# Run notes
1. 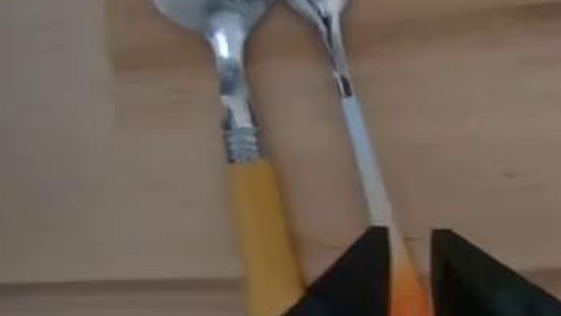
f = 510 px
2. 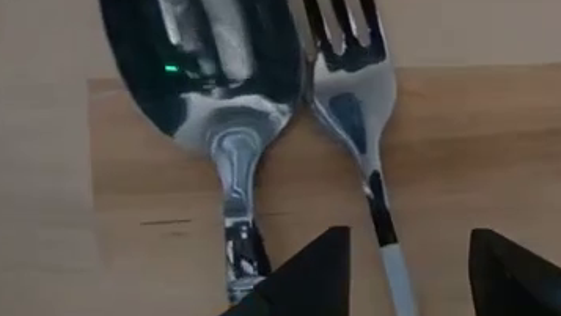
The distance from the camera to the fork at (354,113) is 106 millimetres.
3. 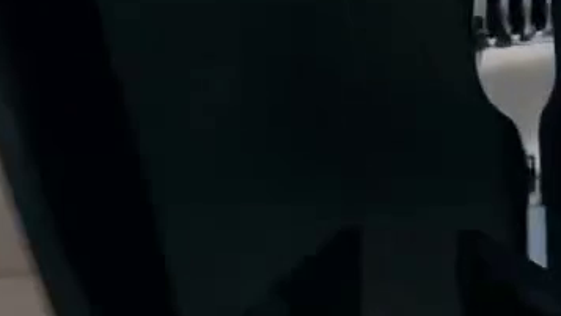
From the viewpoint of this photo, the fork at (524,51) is 121 millimetres away.
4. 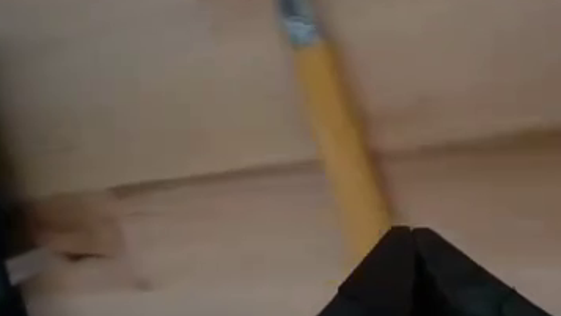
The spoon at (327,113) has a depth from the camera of 165 millimetres.
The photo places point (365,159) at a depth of 166 millimetres.
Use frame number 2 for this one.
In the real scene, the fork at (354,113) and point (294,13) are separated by 24 millimetres, point to point.
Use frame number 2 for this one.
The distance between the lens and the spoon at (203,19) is 104 millimetres.
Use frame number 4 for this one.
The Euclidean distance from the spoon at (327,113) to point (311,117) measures 6 millimetres.
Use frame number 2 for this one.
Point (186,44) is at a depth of 106 millimetres.
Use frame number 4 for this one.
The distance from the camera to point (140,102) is 200 millimetres.
